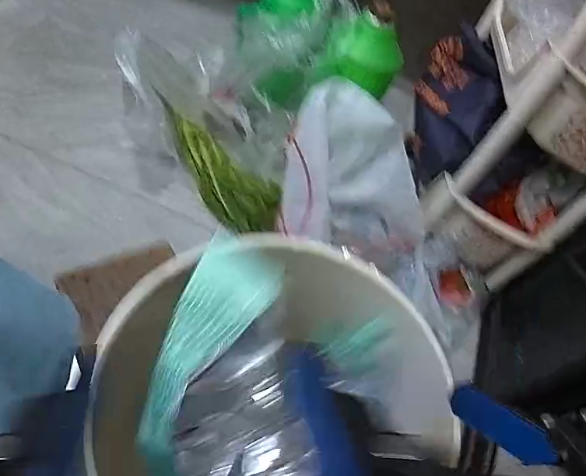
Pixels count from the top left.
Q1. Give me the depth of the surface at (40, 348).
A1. About 15 centimetres.

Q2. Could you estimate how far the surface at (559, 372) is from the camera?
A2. About 63 centimetres.

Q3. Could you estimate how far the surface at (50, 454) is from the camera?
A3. About 8 centimetres.

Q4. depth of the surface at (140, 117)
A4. About 79 centimetres.

